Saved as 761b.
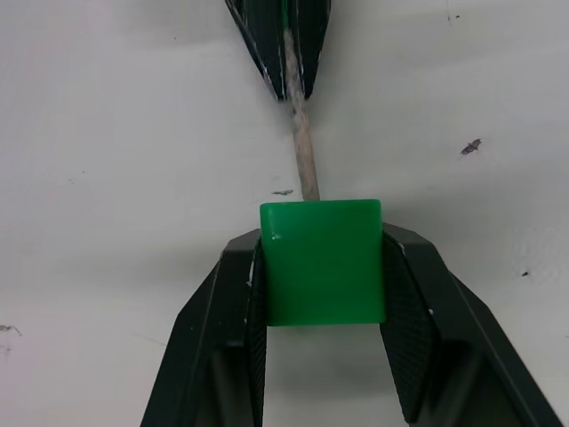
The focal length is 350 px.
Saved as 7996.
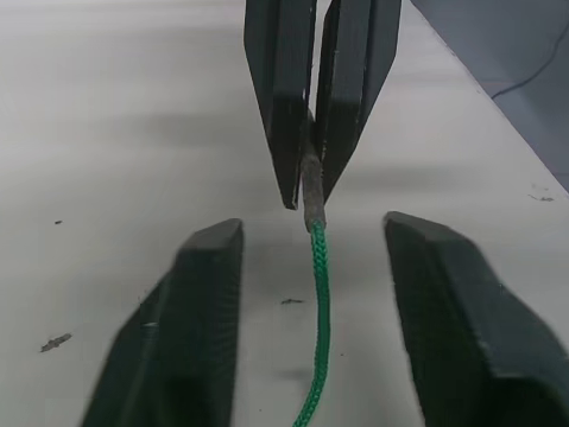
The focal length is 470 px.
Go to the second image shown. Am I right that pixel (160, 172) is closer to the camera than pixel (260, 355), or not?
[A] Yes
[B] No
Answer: [B] No
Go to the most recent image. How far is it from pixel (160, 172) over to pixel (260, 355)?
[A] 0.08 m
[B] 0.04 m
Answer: [A] 0.08 m
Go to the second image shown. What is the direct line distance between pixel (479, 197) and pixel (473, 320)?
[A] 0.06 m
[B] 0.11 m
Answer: [B] 0.11 m
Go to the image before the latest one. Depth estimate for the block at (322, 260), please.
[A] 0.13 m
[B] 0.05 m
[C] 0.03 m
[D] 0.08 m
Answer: [D] 0.08 m
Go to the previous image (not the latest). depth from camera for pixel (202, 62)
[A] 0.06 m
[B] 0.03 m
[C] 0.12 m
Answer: [C] 0.12 m
